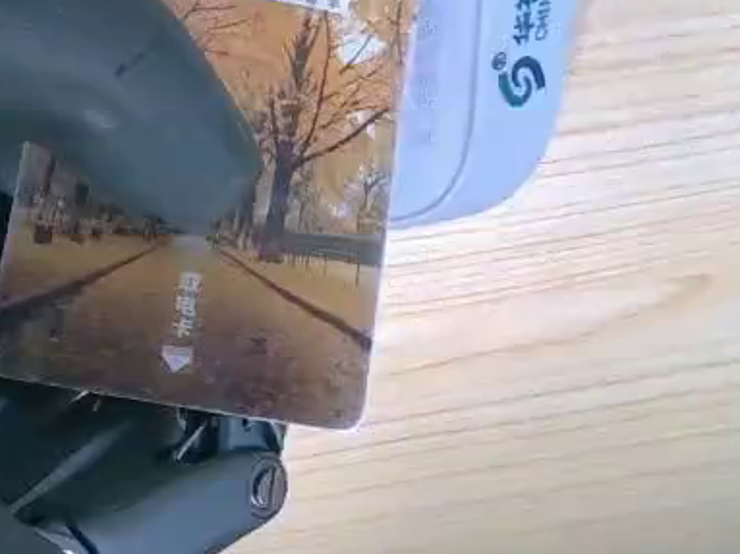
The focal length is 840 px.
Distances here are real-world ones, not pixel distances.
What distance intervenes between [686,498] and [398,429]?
118mm

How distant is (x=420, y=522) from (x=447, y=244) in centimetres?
11.4

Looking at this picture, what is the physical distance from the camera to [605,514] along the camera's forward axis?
309 millimetres

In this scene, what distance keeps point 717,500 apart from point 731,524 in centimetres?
1.8

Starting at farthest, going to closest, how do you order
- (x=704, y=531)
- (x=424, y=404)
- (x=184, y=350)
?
(x=704, y=531) > (x=424, y=404) > (x=184, y=350)

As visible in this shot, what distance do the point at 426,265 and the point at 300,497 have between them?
3.69 inches

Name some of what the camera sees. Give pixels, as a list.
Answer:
- hotel card (306, 172)
- grey sensor (505, 26)

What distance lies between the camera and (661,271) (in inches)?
9.52

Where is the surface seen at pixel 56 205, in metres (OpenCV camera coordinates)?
(-0.045, -0.010, 0.116)

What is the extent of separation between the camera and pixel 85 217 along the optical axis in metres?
0.117

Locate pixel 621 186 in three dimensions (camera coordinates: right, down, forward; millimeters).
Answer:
(61, -22, 221)

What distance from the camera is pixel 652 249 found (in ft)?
0.776

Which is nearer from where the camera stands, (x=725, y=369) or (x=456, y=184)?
(x=456, y=184)

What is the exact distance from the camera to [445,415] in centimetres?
26.0

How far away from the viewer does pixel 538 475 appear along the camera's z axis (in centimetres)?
28.8

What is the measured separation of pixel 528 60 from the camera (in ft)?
0.608

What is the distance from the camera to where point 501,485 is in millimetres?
287

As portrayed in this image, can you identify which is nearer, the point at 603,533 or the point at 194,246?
the point at 194,246
